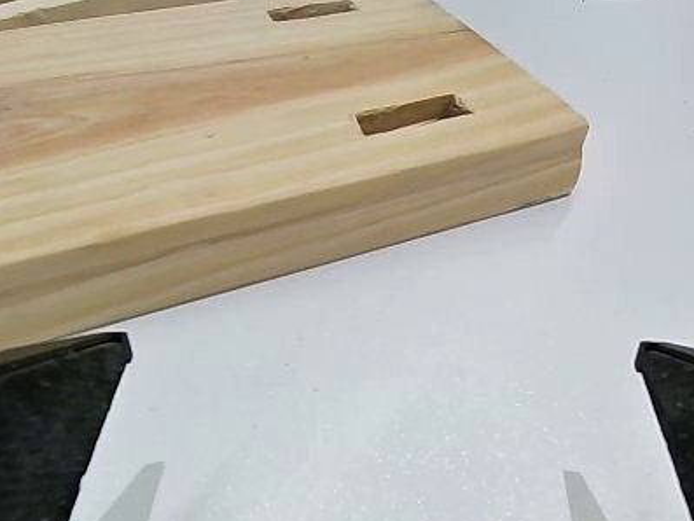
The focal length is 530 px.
Q1. which is deeper the board at pixel <161, 159> or the spot at <478, 84>
A1. spot at <478, 84>

Q2. which of the spot at <313, 273> and the spot at <4, 62> does the camera see from farther away
A2. spot at <4, 62>

Q3. Compute the depth of the spot at <320, 383> in camera coordinates. Report lengths in inches. Number only.
A3. 5.2

Q4. What's the length of the vector from the spot at <313, 273> to the board at pixel <161, 159> in inches? Number only.
A4. 2.1

Q5. More than 3 inches between the camera and the spot at <77, 86>? Write 1 for yes and 0 for no.
A5. 1

